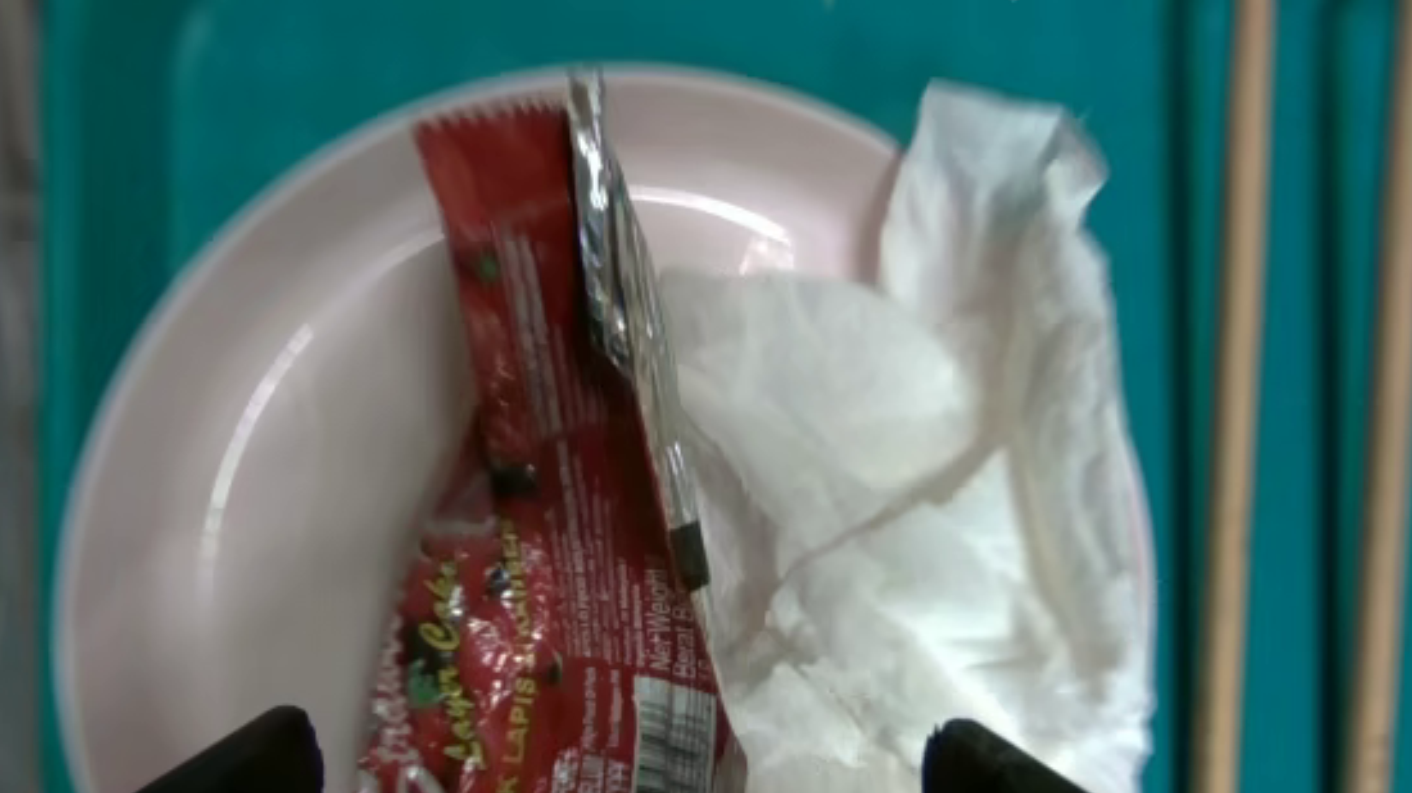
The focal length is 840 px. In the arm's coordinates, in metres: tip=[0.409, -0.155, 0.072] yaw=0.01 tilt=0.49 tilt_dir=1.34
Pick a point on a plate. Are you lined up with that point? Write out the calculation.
Plate: at (278, 429)
Where the gripper would land: (586, 664)
Offset right in the image ≈ -0.053 m
Offset up in the image ≈ 0.040 m
Image right, in the arm's axes = (cos(yaw), sin(yaw)) = (cos(0.01), sin(0.01)) = (1.000, 0.010)
Image up, in the arm's axes = (-sin(yaw), cos(yaw)) = (-0.010, 1.000)
Move = offset right × image right + offset up × image up = -0.053 × (1.000, 0.010) + 0.040 × (-0.010, 1.000) = (-0.053, 0.039) m
Goal = tip + move = (0.409, -0.155) + (-0.053, 0.039) = (0.356, -0.116) m
Distance to move = √((-0.053)² + 0.039²) = 0.066 m
Lined up (within 0.02 m)? 0.066 ≥ 0.02, so no
